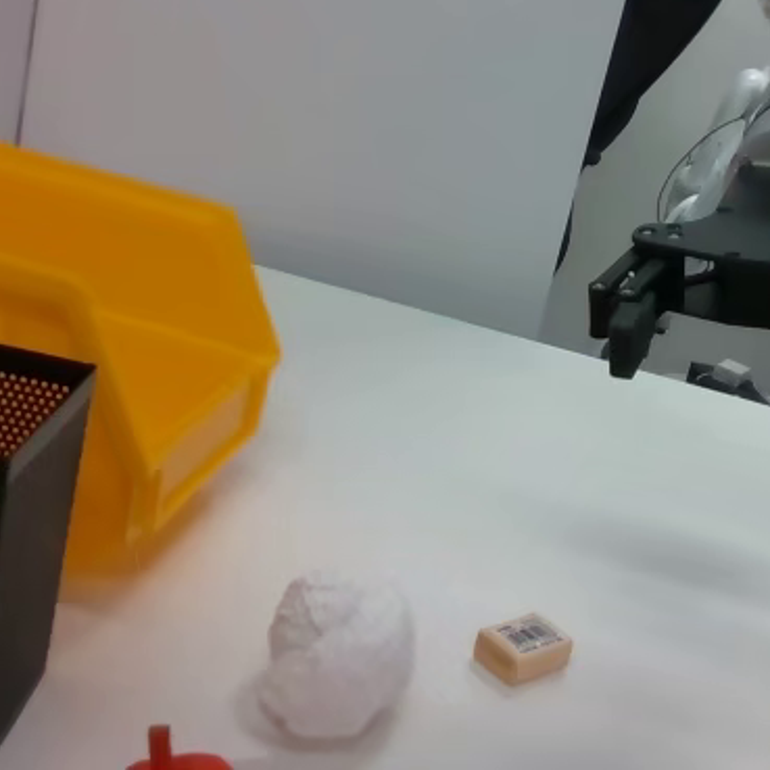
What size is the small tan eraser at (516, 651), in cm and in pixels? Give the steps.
True size ≈ 3.5 cm
Edges: (478, 664), (565, 636)
Size in the image = √((565 - 478)² + (664 - 636)²) = 91 px
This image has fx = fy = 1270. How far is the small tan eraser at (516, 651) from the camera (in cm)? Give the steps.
Depth = focal length × true size / size in the image = 1270 × 3.5 / 91 = 48.8 cm
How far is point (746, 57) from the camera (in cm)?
253.3
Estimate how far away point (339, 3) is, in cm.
86.3
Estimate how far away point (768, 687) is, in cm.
50.6
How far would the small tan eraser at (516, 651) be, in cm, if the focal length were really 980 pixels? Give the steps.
Depth = focal length × true size / size in the image = 980 × 3.5 / 91 = 37.7 cm
